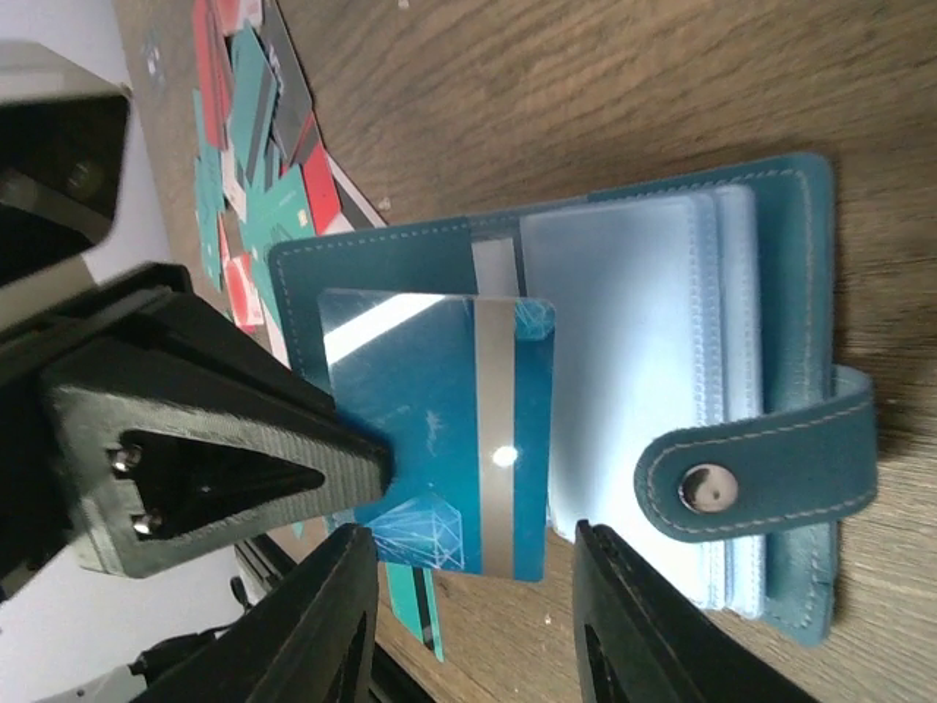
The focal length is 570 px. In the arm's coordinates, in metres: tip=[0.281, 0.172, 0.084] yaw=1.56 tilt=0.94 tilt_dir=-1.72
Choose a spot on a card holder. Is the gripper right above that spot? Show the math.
Card holder: at (798, 460)
Going straight down, the gripper lands at: (725, 435)
Error right in the picture ≈ 0.028 m
Error up in the picture ≈ 0.013 m (as if seen from straight overhead; perspective puts the point's pixel below the landing spot)
Picture right, in the arm's axes = (cos(yaw), sin(yaw)) = (cos(1.56), sin(1.56)) = (0.011, 1.000)
Picture up, in the arm's axes = (-sin(yaw), cos(yaw)) = (-1.000, 0.011)
Move = error right × picture right + error up × picture up = 0.028 × (0.011, 1.000) + 0.013 × (-1.000, 0.011) = (-0.013, 0.028) m
New position = tip + move = (0.281, 0.172) + (-0.013, 0.028) = (0.268, 0.200) m
Length of the move = √((-0.013)² + 0.028²) = 0.031 m
Lined up (within 0.02 m)? 0.031 ≥ 0.02, so no
